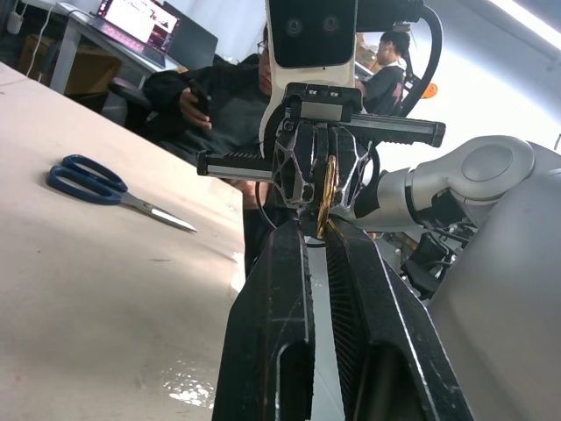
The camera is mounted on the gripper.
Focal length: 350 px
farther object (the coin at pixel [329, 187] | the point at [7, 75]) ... point at [7, 75]
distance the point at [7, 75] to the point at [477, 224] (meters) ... 0.647
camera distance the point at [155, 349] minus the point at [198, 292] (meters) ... -0.085
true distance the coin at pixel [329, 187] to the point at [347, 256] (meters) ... 0.034
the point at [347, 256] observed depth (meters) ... 0.072
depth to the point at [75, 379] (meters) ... 0.220
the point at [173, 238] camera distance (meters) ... 0.411
